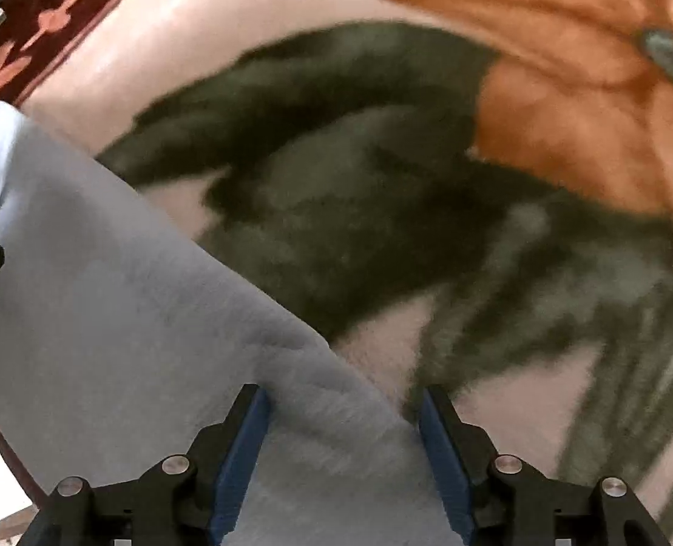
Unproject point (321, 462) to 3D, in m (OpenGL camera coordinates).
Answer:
(-0.005, -0.067, -0.121)

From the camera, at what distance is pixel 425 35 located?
0.583ft

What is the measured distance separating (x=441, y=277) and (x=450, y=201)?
3.2 centimetres

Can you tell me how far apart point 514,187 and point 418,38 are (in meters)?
0.10

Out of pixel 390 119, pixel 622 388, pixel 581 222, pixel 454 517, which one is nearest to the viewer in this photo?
pixel 454 517

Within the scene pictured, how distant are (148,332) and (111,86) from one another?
0.584 ft

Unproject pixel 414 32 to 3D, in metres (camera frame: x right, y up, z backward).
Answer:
(0.043, 0.138, -0.179)

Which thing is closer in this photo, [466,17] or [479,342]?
[479,342]

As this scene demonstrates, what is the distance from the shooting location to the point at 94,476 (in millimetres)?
127

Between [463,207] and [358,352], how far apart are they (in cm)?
7.1

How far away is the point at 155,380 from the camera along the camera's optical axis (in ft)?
0.44

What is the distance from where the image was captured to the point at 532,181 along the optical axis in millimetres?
144

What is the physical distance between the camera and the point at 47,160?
155 mm

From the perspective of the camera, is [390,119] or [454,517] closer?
[454,517]

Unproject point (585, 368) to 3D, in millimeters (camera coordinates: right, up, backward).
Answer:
(98, -36, -120)

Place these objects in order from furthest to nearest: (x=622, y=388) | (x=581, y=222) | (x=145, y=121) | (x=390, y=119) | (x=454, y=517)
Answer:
(x=145, y=121)
(x=390, y=119)
(x=581, y=222)
(x=622, y=388)
(x=454, y=517)

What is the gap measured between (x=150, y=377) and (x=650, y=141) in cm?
29.0

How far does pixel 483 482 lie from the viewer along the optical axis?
0.226 feet

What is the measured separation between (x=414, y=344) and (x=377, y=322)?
0.61 inches

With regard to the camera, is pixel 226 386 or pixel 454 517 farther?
pixel 226 386

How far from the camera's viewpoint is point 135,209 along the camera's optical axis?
14.8 centimetres

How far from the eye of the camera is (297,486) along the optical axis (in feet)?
0.39

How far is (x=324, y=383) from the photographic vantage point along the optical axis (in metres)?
0.13
